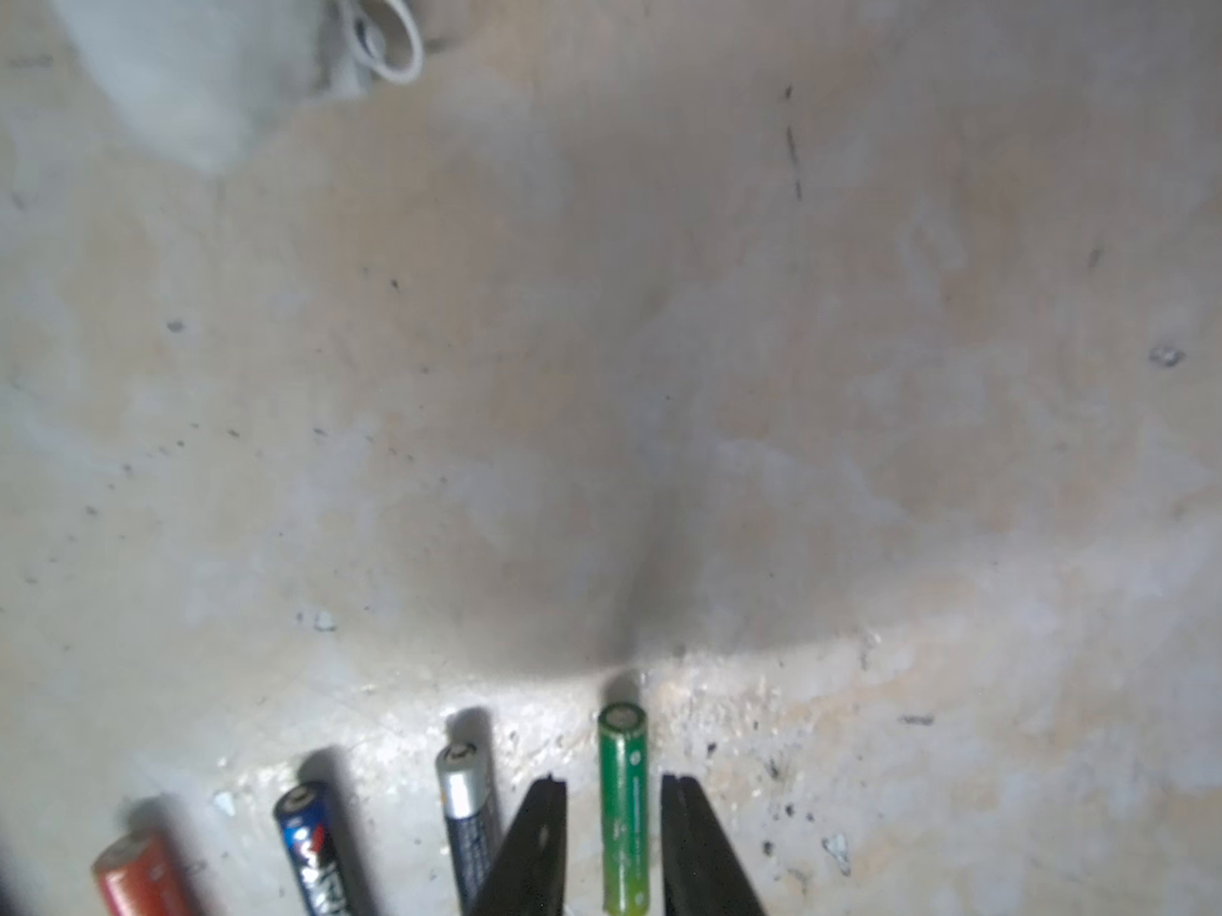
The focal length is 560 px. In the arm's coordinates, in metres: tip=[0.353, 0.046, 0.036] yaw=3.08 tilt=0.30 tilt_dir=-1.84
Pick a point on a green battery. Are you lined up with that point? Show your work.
Green battery: at (622, 826)
Going straight down, the gripper lands at: (607, 759)
Error right in the image ≈ 0.003 m
Error up in the image ≈ -0.015 m
Image right, in the arm's axes = (cos(yaw), sin(yaw)) = (cos(3.08), sin(3.08)) = (-0.998, 0.062)
Image up, in the arm's axes = (-sin(yaw), cos(yaw)) = (-0.062, -0.998)
Move = error right * image right + error up * image up = 0.003 * (-0.998, 0.062) + (-0.015) * (-0.062, -0.998) = (-0.002, 0.015) m
New position = tip + move = (0.353, 0.046) + (-0.002, 0.015) = (0.351, 0.061) m
Distance to move = sqrt((-0.002)^2 + 0.015^2) = 0.015 m
Lined up (within 0.02 m)? 0.015 < 0.02, so yes
